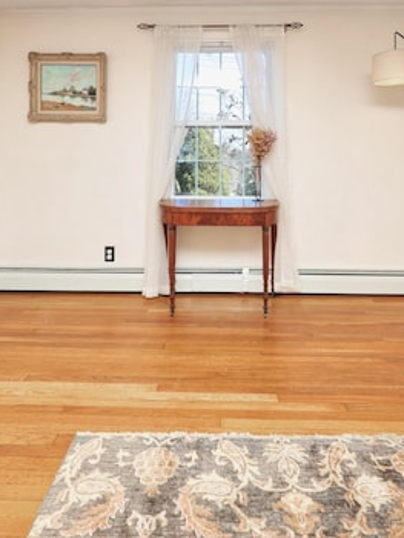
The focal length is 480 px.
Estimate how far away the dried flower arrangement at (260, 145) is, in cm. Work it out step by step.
Edge pixels: (259, 127), (259, 164)
Actual span ~ 27.7 cm
Span in the image = 164 - 127 = 37 px
Distance from the camera = focal length * actual span / span in the image = 480 * 27.7 / 37 = 359.4 cm
